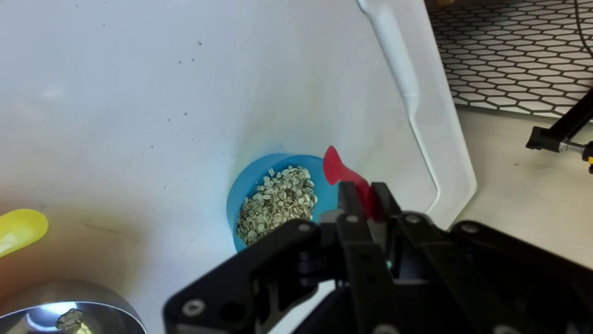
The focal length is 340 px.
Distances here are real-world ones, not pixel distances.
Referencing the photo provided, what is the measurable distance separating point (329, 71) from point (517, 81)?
582mm

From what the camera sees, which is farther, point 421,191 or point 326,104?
point 421,191

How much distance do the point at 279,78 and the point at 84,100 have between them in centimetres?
15.7

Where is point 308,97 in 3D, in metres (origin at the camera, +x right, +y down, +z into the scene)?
(0.009, -0.071, 0.340)

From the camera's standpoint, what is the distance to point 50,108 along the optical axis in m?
0.227

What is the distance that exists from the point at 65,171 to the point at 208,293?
212 millimetres

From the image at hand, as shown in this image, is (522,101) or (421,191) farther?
(522,101)

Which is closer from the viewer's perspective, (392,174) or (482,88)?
(392,174)

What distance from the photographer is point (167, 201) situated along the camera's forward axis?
0.953 ft

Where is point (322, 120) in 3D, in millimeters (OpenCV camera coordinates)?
(25, -50, 360)

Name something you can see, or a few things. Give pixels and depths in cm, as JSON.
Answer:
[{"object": "blue bowl", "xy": [242, 190], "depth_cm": 31.0}]

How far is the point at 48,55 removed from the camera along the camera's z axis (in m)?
0.219

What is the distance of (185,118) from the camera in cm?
27.7

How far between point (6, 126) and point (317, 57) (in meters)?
0.248

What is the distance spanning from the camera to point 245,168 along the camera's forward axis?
322 millimetres

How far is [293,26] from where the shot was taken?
30.8 cm

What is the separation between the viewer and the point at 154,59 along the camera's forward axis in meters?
0.252

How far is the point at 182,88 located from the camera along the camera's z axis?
0.270 m
